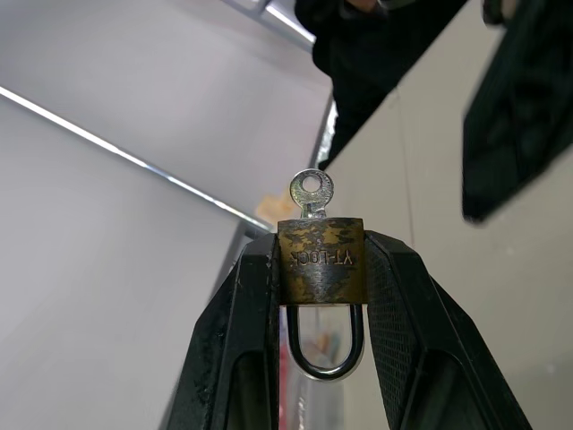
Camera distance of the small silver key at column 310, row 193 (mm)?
109 millimeters from the camera.

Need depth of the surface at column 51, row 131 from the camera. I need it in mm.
The surface at column 51, row 131 sits about 890 millimeters away.

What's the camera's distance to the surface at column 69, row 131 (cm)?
It's 91.2 centimeters away.

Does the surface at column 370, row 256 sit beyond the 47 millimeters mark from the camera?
Yes

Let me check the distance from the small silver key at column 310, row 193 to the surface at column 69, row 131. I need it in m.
Just about 1.010 meters.

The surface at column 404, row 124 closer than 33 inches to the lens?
Yes

